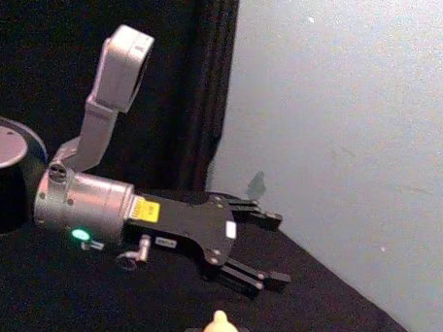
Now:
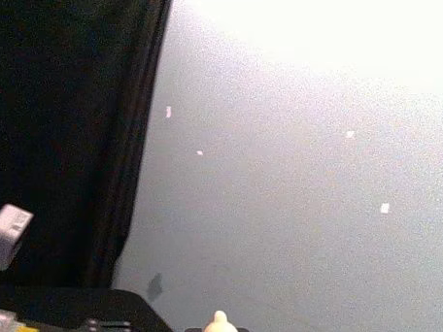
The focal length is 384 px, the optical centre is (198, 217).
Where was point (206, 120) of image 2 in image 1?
out of view
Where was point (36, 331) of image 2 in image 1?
[157, 205]
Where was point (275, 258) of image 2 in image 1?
[426, 130]
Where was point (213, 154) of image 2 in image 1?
[328, 19]
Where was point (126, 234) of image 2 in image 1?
[219, 133]
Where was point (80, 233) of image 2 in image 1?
[170, 135]
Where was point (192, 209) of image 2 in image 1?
[303, 89]
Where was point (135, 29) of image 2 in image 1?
out of view
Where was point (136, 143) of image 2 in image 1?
[227, 25]
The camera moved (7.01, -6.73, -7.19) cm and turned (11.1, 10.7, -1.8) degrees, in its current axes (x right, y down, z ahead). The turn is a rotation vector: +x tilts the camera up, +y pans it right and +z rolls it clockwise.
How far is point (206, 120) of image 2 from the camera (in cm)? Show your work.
Same point in image 1: out of view, so can't triangulate
Depth ≈ 79.3 cm
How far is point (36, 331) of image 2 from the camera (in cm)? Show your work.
Same point in image 1: (157, 205)
Lens distortion: small
Corrected for the turn = (157, 205) rotated by (-11.1, -10.7, 1.8) degrees = (80, 279)
Shift in y = 279 − 331 = -52 px
Pixels from centre = 279 − 217 = 62 px
Depth = (focal length × move down − pixels from centre × move ahead) / shift = (384 × (-6.73) − 62 × (-7.19)) / (-52) = (-2584.32 − (-445.78)) / (-52) = -2138.54 / (-52) = 41.1 cm
